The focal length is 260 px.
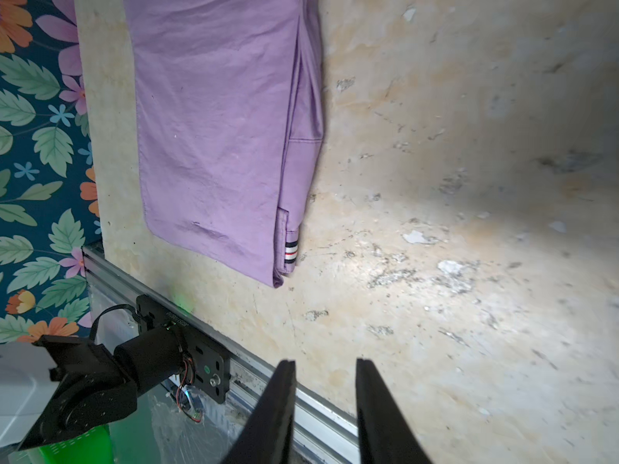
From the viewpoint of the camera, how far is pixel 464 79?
146 millimetres

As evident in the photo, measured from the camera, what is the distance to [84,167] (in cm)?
48.8

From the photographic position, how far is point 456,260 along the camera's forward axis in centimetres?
16.5

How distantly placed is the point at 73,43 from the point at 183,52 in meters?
0.36

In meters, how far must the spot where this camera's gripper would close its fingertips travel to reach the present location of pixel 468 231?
0.12

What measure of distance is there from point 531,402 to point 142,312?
1.487 ft

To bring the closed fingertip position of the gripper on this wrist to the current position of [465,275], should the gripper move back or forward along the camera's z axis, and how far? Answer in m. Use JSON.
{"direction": "forward", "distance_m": 0.068}

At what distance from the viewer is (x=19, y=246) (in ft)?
1.48

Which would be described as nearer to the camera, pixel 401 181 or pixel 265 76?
pixel 401 181

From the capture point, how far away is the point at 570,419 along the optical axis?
0.491ft

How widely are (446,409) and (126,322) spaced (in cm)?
49.5

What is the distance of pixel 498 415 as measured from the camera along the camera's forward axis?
0.17m

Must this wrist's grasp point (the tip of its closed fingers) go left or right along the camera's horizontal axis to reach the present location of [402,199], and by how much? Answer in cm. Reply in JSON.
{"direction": "right", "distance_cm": 6.2}

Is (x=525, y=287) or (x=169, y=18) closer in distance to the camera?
(x=525, y=287)

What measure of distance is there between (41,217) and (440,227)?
0.64 m

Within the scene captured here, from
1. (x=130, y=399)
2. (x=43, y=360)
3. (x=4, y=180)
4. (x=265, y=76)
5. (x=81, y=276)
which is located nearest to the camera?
(x=265, y=76)

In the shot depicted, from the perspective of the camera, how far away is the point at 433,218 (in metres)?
0.17

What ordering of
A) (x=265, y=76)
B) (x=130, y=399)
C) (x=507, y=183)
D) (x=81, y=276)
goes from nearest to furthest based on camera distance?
(x=507, y=183), (x=265, y=76), (x=130, y=399), (x=81, y=276)

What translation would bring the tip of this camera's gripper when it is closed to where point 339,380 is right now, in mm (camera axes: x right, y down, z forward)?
(26, 74, 137)

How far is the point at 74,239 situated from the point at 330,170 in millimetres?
567

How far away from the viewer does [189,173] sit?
277 millimetres

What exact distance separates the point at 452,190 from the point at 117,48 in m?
0.41

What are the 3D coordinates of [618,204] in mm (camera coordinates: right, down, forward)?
(148, -12, 123)

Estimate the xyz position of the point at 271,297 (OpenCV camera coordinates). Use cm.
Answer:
(-3.7, 6.1, 25.9)

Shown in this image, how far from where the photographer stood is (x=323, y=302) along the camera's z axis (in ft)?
0.74

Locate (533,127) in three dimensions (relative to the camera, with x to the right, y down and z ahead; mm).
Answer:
(117, -51, 134)

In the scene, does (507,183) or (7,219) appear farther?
(7,219)
